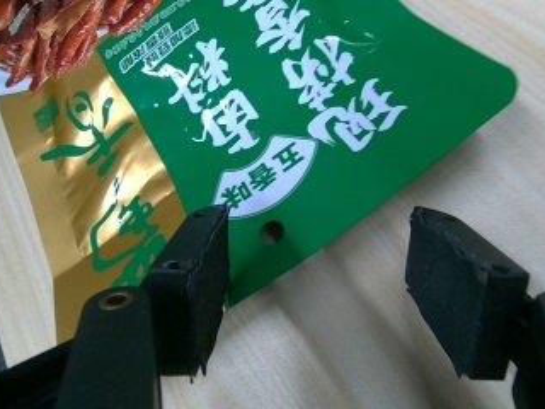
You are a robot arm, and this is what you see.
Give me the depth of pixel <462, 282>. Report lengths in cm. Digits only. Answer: 7.0
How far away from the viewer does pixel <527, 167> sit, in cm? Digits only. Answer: 11.1
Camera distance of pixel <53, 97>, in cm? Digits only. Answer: 17.3
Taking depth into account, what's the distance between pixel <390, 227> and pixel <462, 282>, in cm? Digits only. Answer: 4.9
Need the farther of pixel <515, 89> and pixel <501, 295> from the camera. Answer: pixel <515, 89>
